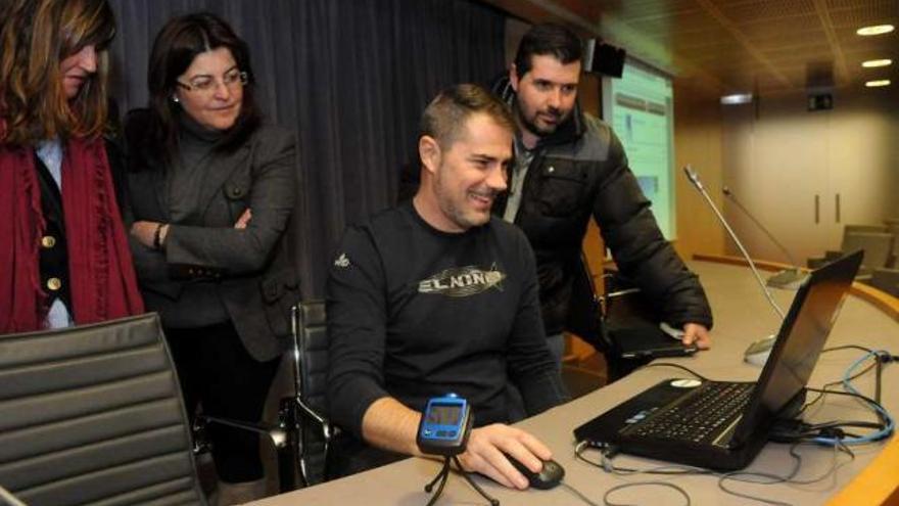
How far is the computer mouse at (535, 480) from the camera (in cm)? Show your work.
Endpoints: (509, 462), (564, 469)
Actual size ~ 8.3 cm
Apparent size = sqrt((564 - 509)**2 + (469 - 462)**2) = 55 px
Focal length ~ 750 px
Depth = focal length * actual size / apparent size = 750 * 8.3 / 55 = 113.2 cm
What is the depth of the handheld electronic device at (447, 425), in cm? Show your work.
Endpoints: (447, 393), (447, 457)
Actual size ~ 9.0 cm
Apparent size = 457 - 393 = 64 px
Depth = focal length * actual size / apparent size = 750 * 9.0 / 64 = 105.5 cm
